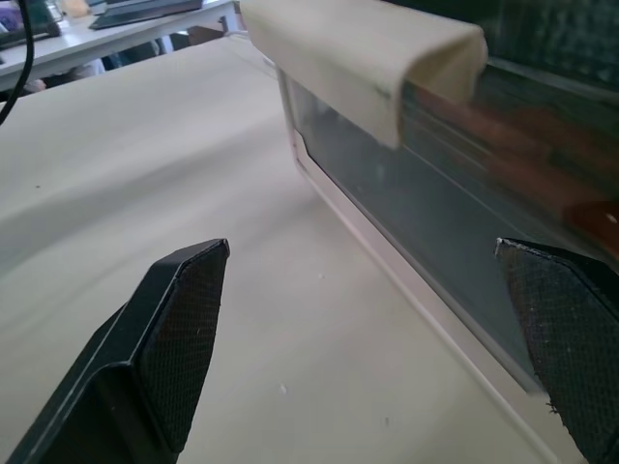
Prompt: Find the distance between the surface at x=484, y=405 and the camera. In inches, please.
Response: 7.3 in

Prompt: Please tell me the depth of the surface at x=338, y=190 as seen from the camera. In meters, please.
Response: 0.270 m

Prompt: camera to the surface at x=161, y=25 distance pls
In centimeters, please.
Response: 104.8 cm

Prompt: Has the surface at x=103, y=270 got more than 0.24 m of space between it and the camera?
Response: Yes

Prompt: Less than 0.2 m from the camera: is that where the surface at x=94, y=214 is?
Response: No

